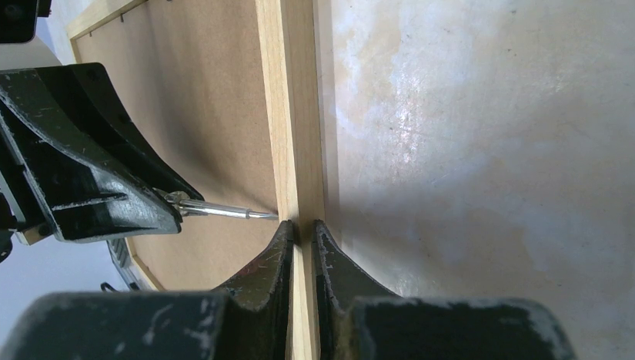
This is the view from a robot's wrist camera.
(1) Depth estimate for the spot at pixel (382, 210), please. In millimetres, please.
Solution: About 126 millimetres.
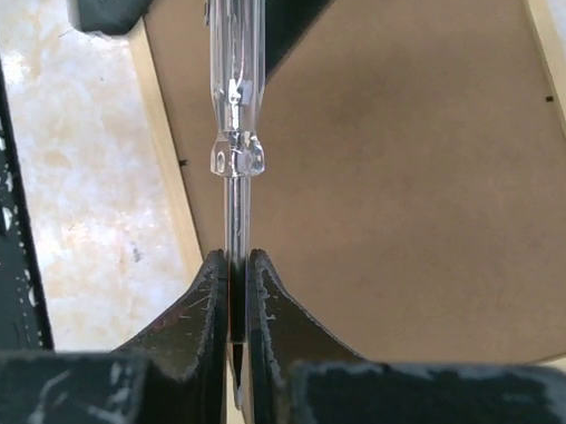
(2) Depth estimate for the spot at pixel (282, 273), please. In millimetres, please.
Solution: About 381 millimetres.
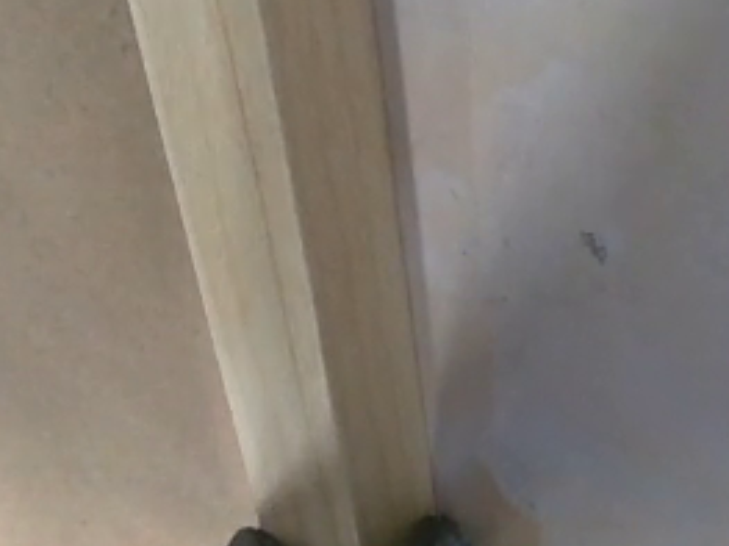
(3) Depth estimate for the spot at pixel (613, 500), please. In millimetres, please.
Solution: About 126 millimetres.
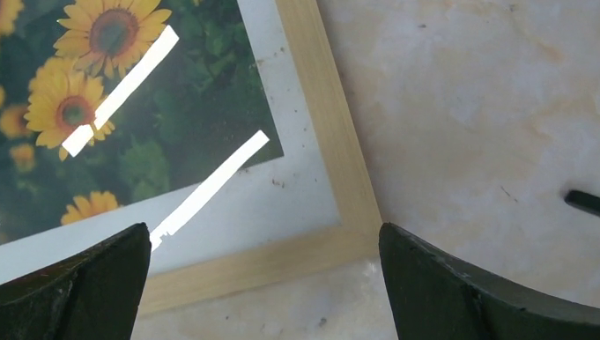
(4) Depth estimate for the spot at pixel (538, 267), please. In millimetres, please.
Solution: About 217 millimetres.
